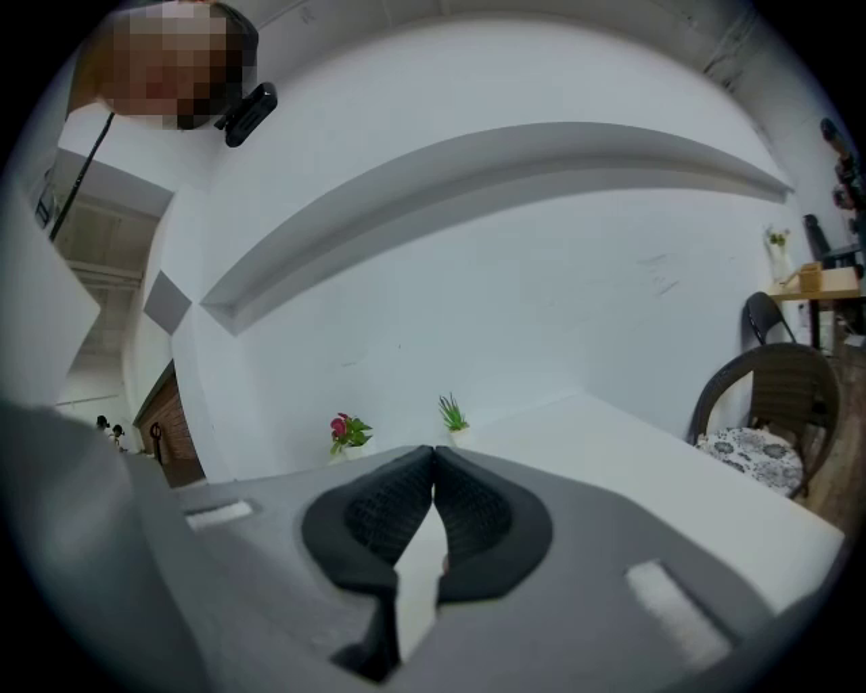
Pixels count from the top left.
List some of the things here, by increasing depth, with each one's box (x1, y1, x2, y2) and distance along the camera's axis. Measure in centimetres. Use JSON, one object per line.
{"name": "white flower vase", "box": [449, 426, 472, 448], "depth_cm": 45.9}
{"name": "small green potted plant", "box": [440, 394, 470, 447], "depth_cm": 47.9}
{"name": "small green potted plant", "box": [330, 413, 375, 460], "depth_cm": 48.8}
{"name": "white flower vase", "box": [342, 437, 378, 460], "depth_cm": 48.9}

